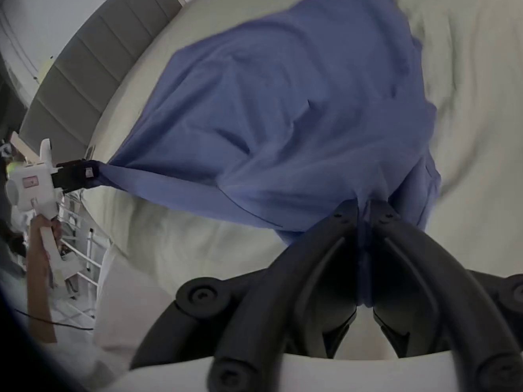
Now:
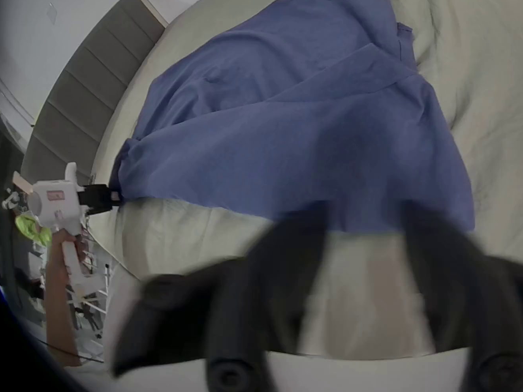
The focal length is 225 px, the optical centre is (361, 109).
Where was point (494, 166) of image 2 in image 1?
[480, 226]
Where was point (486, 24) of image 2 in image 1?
[502, 87]
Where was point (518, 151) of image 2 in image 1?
[502, 216]
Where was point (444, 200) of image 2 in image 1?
hidden
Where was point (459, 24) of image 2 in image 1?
[477, 82]
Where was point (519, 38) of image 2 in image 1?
out of view
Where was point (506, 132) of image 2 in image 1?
[496, 198]
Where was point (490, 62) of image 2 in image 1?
[497, 129]
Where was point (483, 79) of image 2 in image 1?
[488, 144]
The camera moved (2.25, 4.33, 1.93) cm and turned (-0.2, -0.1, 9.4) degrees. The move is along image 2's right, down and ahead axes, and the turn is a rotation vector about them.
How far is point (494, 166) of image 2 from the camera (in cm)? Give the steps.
Same point in image 1: (480, 226)
Lens distortion: too large to triangulate
Depth by eye ~ 14.9 cm
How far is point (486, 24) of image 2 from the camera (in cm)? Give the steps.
Same point in image 1: (502, 87)
Lens distortion: too large to triangulate
Depth by eye ~ 22.8 cm
